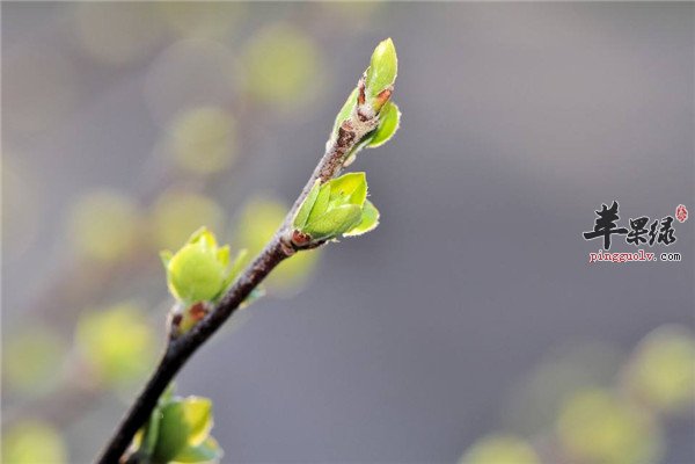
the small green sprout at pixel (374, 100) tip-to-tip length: 0.016 m.
